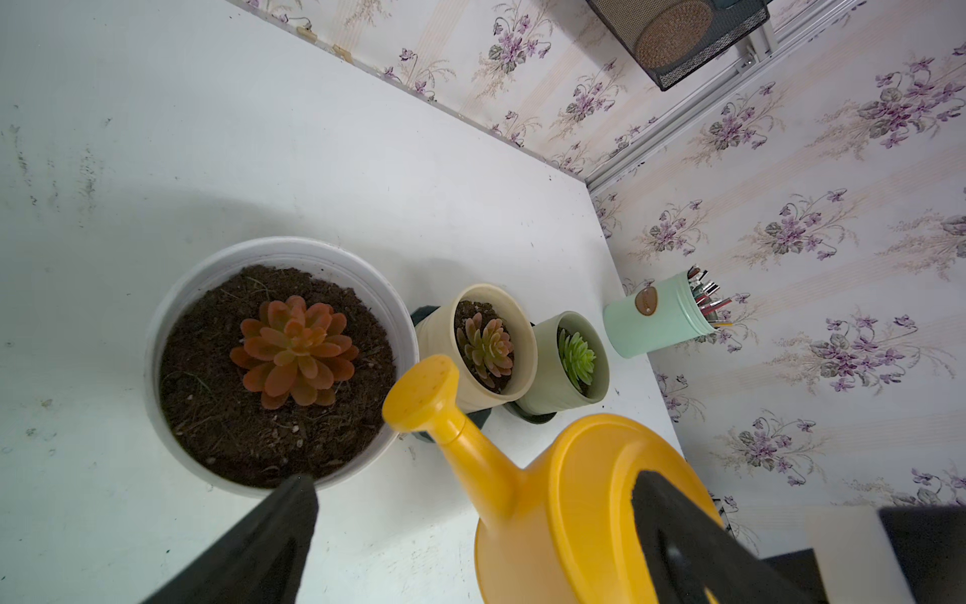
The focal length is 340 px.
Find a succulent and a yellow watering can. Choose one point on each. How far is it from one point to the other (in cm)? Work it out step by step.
Succulent: pixel (297, 353), depth ≈ 18.0 cm
Yellow watering can: pixel (558, 544), depth ≈ 13.9 cm
Gap in the image plane ≈ 14.5 cm
Depth gap = 18.0 - 13.9 = 4.1 cm
Straight-line distance = √(gap in the image plane² + depth gap²) = √(14.5² + 4.1²) = 15.1 cm
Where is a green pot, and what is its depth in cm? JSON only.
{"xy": [551, 395], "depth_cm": 37.2}
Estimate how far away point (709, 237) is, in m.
0.732
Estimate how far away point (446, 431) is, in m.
0.170
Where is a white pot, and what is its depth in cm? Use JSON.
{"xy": [313, 256], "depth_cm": 21.6}
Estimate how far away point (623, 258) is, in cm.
86.9
